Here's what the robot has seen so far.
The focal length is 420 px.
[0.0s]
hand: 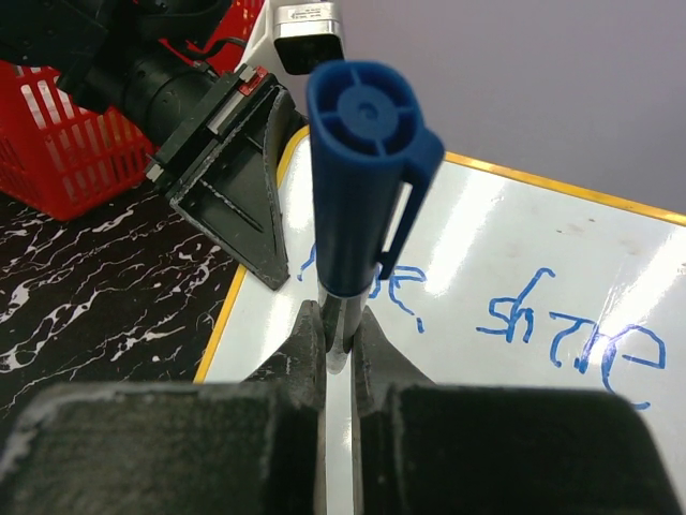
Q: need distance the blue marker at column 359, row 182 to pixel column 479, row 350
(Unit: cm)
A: Around 20.1 cm
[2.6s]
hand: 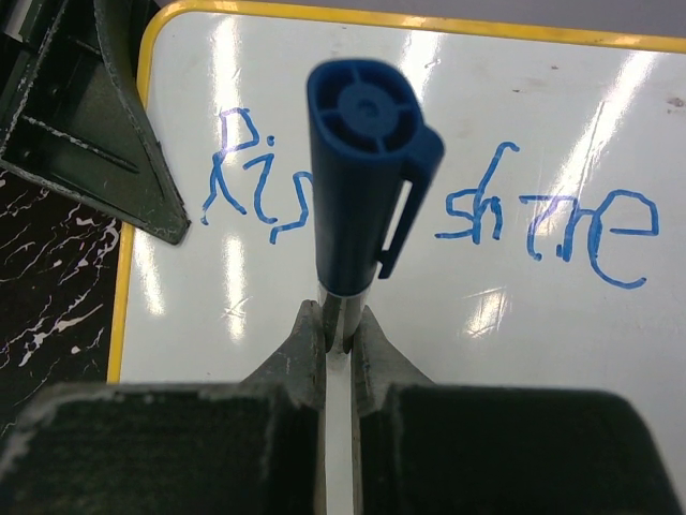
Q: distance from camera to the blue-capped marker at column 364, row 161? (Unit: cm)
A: Around 4.5 cm
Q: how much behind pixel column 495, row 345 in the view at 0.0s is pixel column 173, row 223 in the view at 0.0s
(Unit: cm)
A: Around 26.5 cm
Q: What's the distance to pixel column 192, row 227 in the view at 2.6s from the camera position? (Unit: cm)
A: Around 19.5 cm
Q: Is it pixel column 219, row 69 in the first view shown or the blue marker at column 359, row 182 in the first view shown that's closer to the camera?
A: The blue marker at column 359, row 182 in the first view shown
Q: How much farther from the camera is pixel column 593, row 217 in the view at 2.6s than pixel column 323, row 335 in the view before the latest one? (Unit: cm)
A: 6.3 cm
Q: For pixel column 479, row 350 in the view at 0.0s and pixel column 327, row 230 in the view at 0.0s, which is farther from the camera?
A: Pixel column 479, row 350 in the view at 0.0s
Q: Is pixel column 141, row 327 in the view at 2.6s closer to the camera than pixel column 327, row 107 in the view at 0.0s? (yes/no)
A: No
